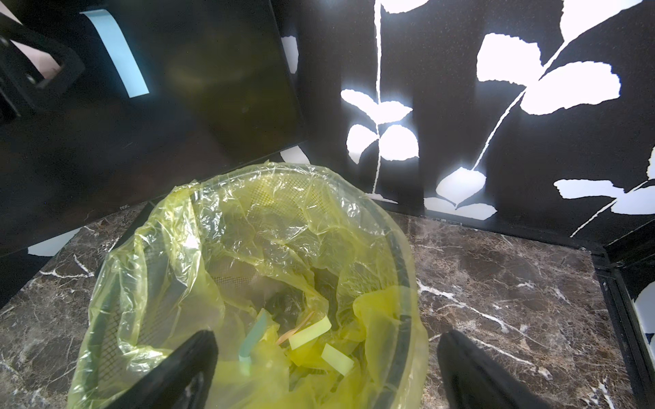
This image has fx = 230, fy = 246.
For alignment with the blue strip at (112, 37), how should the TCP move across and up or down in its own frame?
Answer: 206 mm left / 128 mm up
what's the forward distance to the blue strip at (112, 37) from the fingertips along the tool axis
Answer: ~202 mm
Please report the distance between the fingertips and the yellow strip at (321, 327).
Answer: ~283 mm
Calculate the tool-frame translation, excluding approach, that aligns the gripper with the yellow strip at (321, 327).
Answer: 6 mm left / 219 mm down
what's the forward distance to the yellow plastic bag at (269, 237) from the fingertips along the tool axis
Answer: ~196 mm
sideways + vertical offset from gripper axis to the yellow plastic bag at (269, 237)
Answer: 75 mm left / 80 mm down
